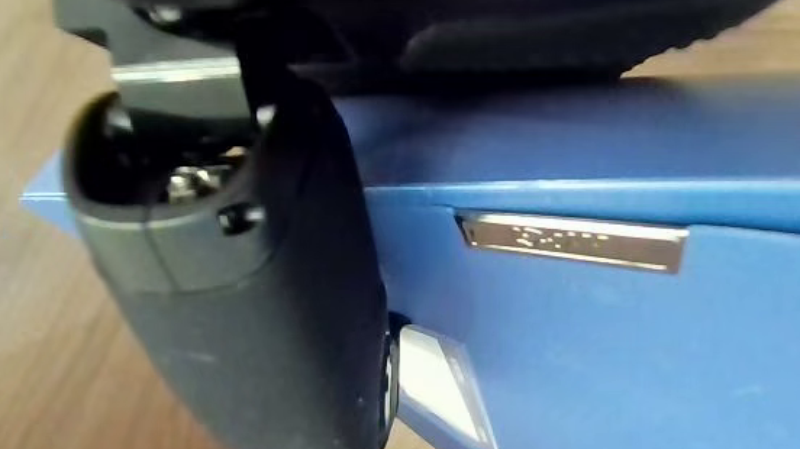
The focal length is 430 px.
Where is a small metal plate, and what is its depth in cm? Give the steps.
Location: (568, 242)
Endpoints: (459, 226), (682, 251)
Apparent span = sqrt((682 - 459)**2 + (251 - 226)**2) = 224 px
True span ~ 3.2 cm
Depth = focal length * true span / apparent span = 430 * 3.2 / 224 = 6.1 cm
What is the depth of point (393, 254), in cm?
8.4
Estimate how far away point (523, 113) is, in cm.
7.4
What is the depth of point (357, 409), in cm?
7.4
